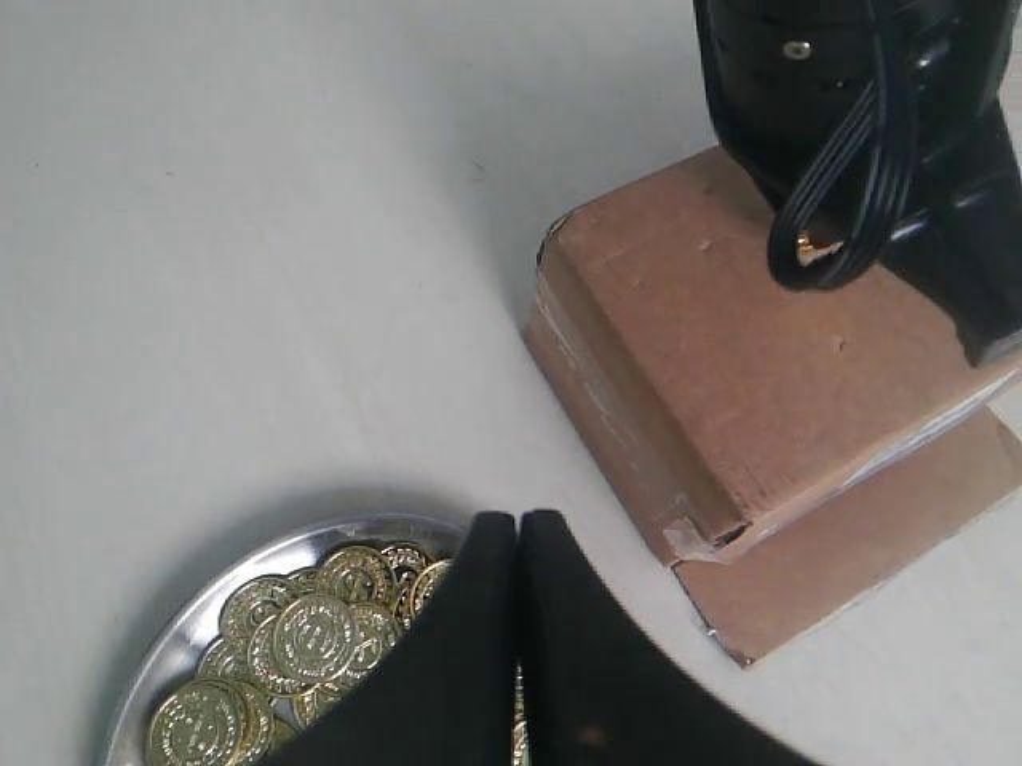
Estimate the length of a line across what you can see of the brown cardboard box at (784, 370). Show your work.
Physical size ≈ 14.0 cm
Edges: (664, 170), (853, 484)
Size in pixels = √((853 - 664)² + (484 - 170)²) = 366 px
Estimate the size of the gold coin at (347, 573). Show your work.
Physical size ≈ 3.1 cm
Edges: (320, 571), (393, 577)
Size in pixels = √((393 - 320)² + (577 - 571)²) = 73 px
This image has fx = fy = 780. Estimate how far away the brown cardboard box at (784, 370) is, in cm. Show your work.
Depth = focal length × physical size / size in pixels = 780 × 14.0 / 366 = 29.8 cm
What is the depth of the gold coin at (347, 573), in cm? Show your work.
Depth = focal length × physical size / size in pixels = 780 × 3.1 / 73 = 33.1 cm
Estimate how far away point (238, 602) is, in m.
0.328
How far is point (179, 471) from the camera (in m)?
0.355
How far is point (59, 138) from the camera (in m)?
0.420
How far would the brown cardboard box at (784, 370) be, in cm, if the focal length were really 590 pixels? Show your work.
Depth = focal length × physical size / size in pixels = 590 × 14.0 / 366 = 22.6 cm
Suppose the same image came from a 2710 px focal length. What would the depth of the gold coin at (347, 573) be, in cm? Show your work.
Depth = focal length × physical size / size in pixels = 2710 × 3.1 / 73 = 115.1 cm
